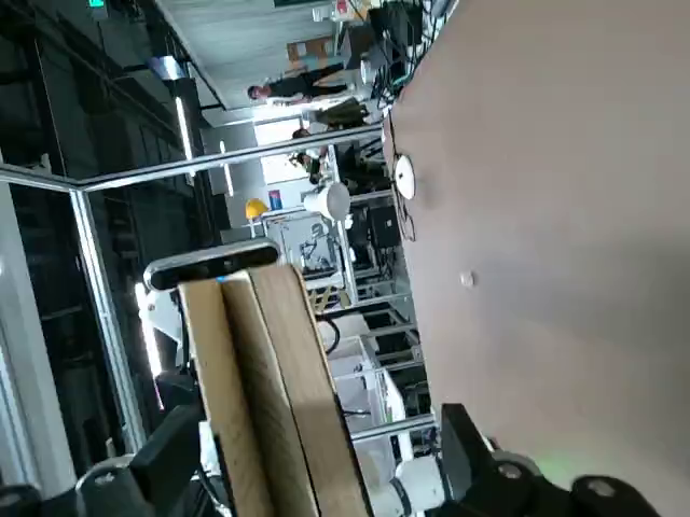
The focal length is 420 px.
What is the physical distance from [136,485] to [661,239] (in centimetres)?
47.7

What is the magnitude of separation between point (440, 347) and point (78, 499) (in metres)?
1.35

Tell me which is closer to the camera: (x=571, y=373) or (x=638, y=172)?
(x=638, y=172)

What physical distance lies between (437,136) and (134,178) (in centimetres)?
110.6

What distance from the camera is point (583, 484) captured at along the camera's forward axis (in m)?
0.09

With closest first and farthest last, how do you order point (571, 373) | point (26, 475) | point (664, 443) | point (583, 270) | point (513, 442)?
point (664, 443) < point (583, 270) < point (571, 373) < point (513, 442) < point (26, 475)

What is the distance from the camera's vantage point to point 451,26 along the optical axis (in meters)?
0.80

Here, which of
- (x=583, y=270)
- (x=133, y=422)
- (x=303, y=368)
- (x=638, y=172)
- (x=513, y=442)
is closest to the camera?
(x=303, y=368)

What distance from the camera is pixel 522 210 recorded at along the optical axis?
66.7cm

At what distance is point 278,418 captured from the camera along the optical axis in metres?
0.15

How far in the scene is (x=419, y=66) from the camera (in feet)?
3.38

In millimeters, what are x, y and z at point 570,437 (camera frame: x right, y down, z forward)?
(351, 278, 647)

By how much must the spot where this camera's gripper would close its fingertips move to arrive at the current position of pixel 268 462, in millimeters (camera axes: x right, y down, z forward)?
(-21, 22, 1)

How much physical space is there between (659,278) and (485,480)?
1.418ft

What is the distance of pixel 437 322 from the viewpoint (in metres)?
1.35

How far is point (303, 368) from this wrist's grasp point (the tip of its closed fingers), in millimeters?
16

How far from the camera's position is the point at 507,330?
0.81m

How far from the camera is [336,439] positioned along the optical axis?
6.07 inches

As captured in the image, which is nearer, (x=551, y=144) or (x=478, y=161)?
(x=551, y=144)

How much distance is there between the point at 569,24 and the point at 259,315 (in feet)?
1.71

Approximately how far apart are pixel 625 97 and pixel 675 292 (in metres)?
0.20

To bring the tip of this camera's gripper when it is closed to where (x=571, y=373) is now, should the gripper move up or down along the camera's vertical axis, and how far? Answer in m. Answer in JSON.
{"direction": "down", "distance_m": 0.112}

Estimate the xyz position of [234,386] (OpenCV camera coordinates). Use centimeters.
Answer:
(-4.2, 4.8, 15.8)

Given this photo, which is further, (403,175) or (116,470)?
(403,175)

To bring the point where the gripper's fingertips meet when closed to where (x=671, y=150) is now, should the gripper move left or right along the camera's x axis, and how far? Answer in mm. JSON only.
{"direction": "right", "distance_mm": 305}

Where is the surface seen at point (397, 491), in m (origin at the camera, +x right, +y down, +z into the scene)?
(0.116, 0.529, 0.947)

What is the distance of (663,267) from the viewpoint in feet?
1.35
